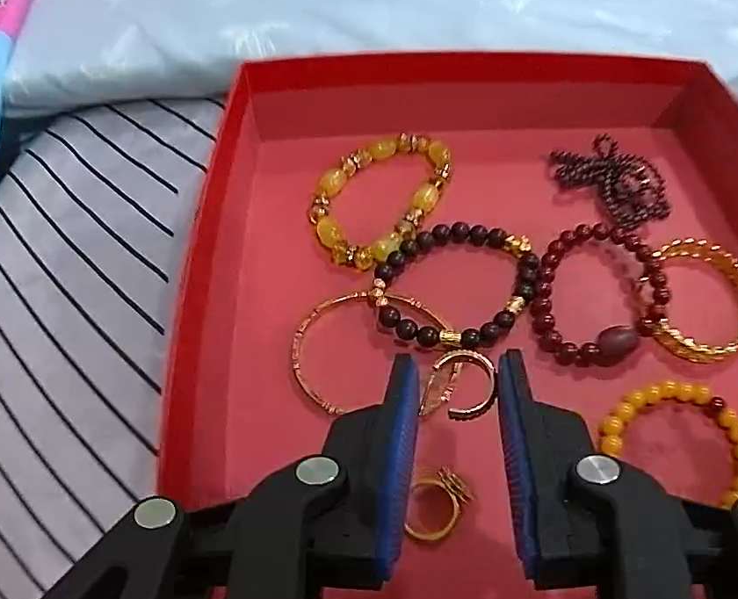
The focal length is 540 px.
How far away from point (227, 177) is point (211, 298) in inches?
2.02

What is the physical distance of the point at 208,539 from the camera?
77mm

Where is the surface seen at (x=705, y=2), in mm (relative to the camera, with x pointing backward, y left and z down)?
(-289, -238, -211)

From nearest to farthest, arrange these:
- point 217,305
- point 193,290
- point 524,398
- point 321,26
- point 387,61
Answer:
1. point 524,398
2. point 193,290
3. point 217,305
4. point 387,61
5. point 321,26

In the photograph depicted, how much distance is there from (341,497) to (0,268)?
0.236 metres

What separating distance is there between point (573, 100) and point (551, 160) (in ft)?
0.114

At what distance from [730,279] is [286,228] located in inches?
7.85

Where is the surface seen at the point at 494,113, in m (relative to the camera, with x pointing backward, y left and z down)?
(-0.251, -0.061, -0.092)

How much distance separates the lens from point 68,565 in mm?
156

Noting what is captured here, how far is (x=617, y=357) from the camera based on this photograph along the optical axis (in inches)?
7.24

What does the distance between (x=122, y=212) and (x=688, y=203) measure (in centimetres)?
27.9

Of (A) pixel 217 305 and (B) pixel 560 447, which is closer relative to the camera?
(B) pixel 560 447

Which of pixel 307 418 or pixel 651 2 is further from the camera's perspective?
pixel 651 2

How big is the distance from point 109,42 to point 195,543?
29.0 centimetres

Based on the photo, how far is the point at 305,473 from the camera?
8.4 centimetres

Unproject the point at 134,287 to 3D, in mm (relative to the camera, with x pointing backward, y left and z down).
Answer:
(-220, 102, -3)

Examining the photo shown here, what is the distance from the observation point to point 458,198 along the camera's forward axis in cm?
23.7

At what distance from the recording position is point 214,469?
0.547 feet

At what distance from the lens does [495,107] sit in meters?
0.248

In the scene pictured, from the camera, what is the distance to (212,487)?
0.161 meters

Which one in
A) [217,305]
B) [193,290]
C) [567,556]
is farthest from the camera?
[217,305]

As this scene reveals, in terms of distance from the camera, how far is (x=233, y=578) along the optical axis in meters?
0.063

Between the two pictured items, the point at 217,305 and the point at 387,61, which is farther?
the point at 387,61
